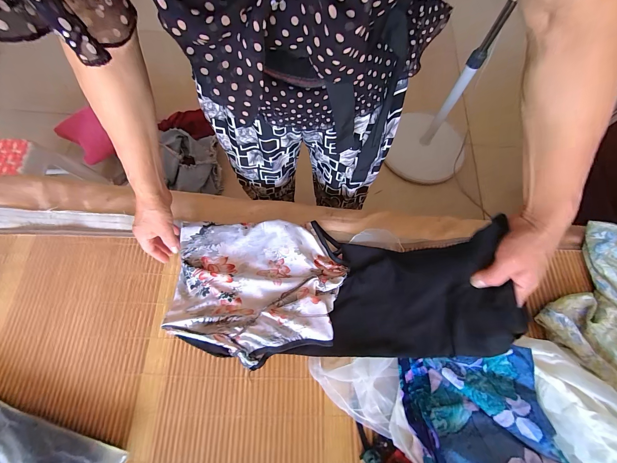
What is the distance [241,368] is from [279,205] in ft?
1.024

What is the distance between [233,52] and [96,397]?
543mm

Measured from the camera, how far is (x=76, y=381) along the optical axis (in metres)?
0.437

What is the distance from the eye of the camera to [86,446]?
390mm

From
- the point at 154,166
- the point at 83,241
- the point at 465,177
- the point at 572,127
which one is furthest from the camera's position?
the point at 465,177

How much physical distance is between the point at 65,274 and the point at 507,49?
5.244 ft

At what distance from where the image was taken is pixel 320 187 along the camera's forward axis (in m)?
0.679

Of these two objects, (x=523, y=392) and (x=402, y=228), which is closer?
(x=523, y=392)

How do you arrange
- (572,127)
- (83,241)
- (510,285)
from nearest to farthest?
1. (572,127)
2. (510,285)
3. (83,241)

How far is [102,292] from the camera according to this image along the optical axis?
48.3 cm

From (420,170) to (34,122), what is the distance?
77.04 inches

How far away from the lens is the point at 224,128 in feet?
1.499

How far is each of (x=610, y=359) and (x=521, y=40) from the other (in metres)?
1.153

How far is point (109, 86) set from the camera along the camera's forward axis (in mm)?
316

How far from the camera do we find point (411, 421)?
1.339 feet

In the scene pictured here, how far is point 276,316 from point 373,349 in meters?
0.176

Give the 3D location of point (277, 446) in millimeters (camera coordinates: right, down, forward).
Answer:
(-48, 335, 416)

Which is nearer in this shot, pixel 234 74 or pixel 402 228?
pixel 234 74

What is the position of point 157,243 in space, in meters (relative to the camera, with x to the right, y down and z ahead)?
(-0.263, 0.021, 0.465)

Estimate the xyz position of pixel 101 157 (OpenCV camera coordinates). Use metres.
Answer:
(-0.763, -0.274, 0.984)

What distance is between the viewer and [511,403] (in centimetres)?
39.1

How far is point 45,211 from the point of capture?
1.766 feet
